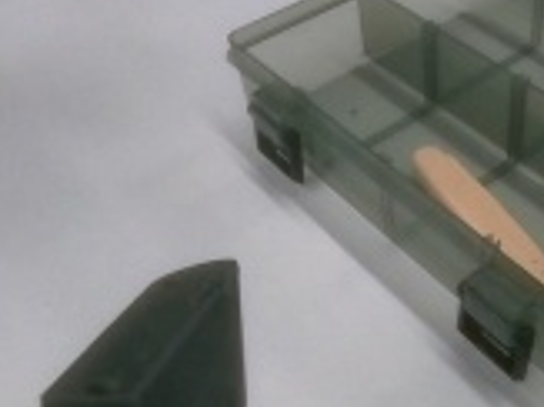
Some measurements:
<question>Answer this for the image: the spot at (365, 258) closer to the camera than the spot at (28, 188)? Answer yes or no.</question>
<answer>yes</answer>
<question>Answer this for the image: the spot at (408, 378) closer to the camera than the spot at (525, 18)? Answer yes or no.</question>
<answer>yes</answer>
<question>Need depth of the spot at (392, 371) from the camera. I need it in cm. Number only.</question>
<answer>22.3</answer>
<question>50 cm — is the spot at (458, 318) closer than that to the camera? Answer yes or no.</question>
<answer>yes</answer>
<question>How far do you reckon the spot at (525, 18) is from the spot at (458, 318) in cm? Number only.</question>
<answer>17.1</answer>
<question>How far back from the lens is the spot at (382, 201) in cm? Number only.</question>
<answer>24.7</answer>
